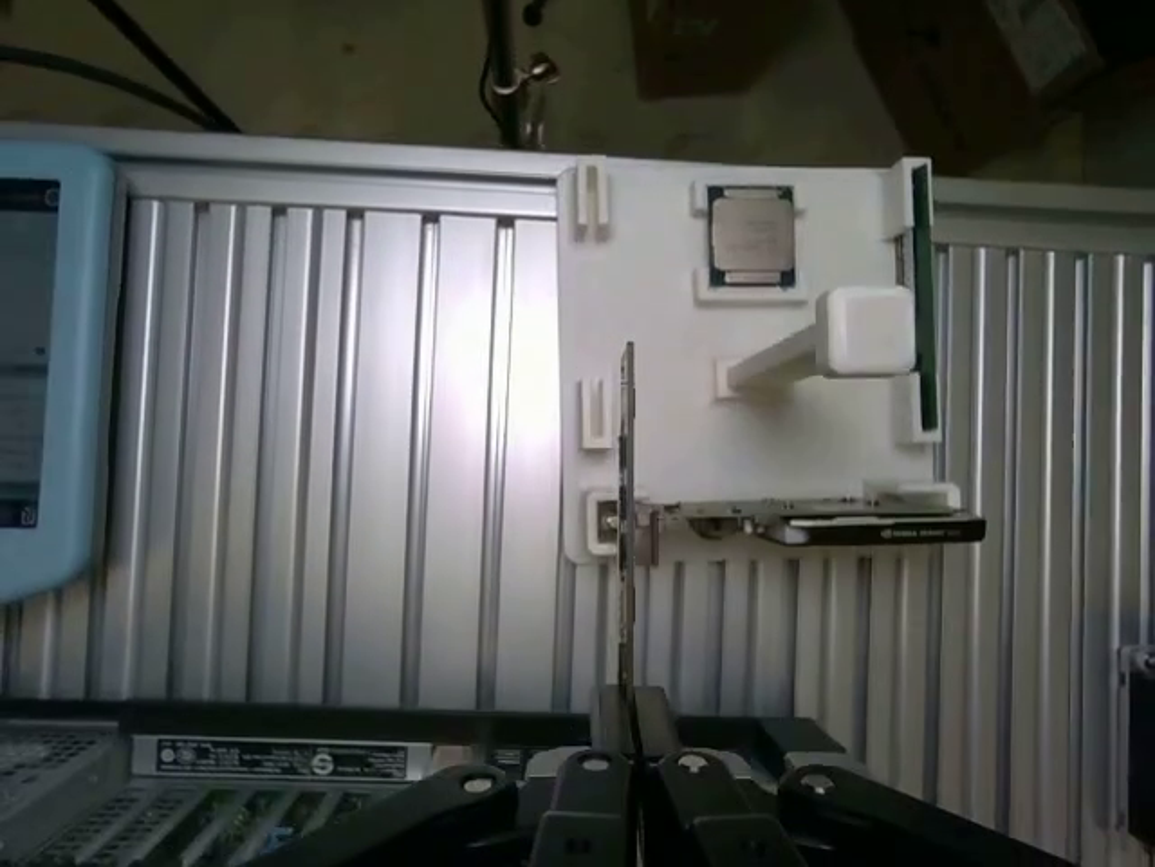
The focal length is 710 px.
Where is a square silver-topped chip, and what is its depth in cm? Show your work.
Location: (749, 237)
Edge pixels: (750, 186), (750, 286)
Size in the image = 286 - 186 = 100 px
True size: about 5.2 cm
Depth = focal length * true size / size in the image = 710 * 5.2 / 100 = 36.9 cm
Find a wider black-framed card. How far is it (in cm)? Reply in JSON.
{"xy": [867, 528], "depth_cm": 29.8}
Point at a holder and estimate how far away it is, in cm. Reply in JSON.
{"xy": [650, 270], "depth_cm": 37.0}
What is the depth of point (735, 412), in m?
0.37
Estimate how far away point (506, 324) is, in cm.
37.3
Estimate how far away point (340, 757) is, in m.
0.34
